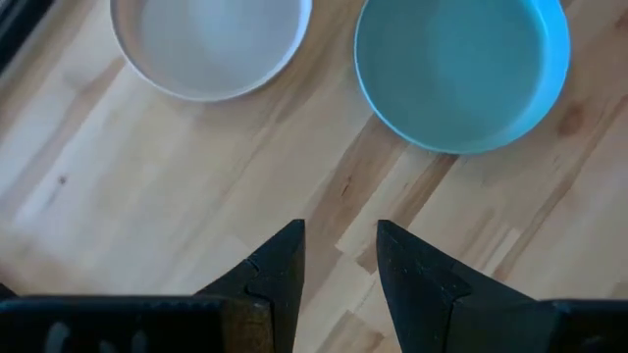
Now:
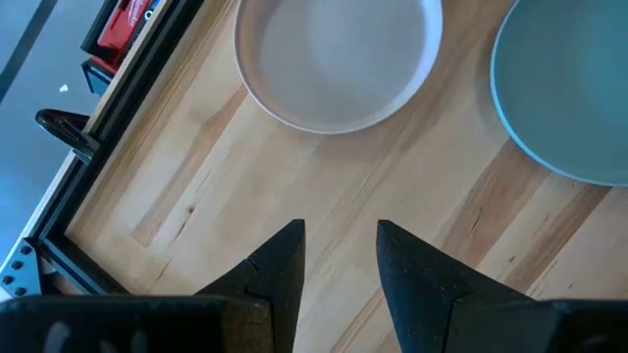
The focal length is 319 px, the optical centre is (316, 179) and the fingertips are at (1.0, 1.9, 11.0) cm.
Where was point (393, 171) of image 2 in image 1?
[270, 141]
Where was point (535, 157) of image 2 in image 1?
[395, 130]
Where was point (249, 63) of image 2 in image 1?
[128, 30]
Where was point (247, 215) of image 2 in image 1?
[125, 185]
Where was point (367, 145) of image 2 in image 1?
[245, 117]
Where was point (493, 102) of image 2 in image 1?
[358, 81]
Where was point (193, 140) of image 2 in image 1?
[67, 108]
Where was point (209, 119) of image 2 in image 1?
[86, 85]
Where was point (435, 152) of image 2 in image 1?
[308, 124]
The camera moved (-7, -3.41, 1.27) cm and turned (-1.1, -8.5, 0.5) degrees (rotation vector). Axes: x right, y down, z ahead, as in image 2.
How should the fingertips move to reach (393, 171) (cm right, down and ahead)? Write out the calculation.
In image 1: (270, 141)
Lens distortion: small
With the camera's turn undone = (270, 141) rotated by (1.1, 8.5, -0.5) degrees = (317, 135)
Disparity in x = 317 - 393 = -76 px
Pixels from centre = 317 - 316 = 1 px
Depth = (focal length × move right - pixels from centre × move ahead) / disparity = (319 × (-7) - 1 × 1.27) / (-76) = (-2233 - 1.27) / (-76) = -2234.27 / (-76) = 29.4 cm
Right of the camera = (x - centre x) × depth / focal length = (393 - 316) × 29.4 / 319 = 7.1 cm
Down from the camera = (y - centre y) × depth / focal length = (171 - 179) × 29.4 / 319 = -0.7 cm
From the fingertips = (right, down, depth) - fingertips = (7.1, -0.7, 29.4) - (1.0, 1.9, 11.0) = (6.1, -2.6, 18.4) cm
Would closing now pinch that exact spot? no
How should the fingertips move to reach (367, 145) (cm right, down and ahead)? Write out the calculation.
In image 1: (245, 117)
Lens distortion: small
With the camera's turn undone = (245, 117) rotated by (1.1, 8.5, -0.5) degrees = (293, 112)
Disparity in x = 293 - 367 = -74 px
Pixels from centre = 293 - 316 = -23 px
Depth = (focal length × move right - pixels from centre × move ahead) / disparity = (319 × (-7) - (-23) × 1.27) / (-74) = (-2233 - (-29.21)) / (-74) = -2203.79 / (-74) = 29.8 cm
Right of the camera = (x - centre x) × depth / focal length = (367 - 316) × 29.8 / 319 = 4.8 cm
Down from the camera = (y - centre y) × depth / focal length = (145 - 179) × 29.8 / 319 = -3.2 cm
From the fingertips = (right, down, depth) - fingertips = (4.8, -3.2, 29.8) - (1.0, 1.9, 11.0) = (3.8, -5.1, 18.8) cm
Would closing now pinch that exact spot? no
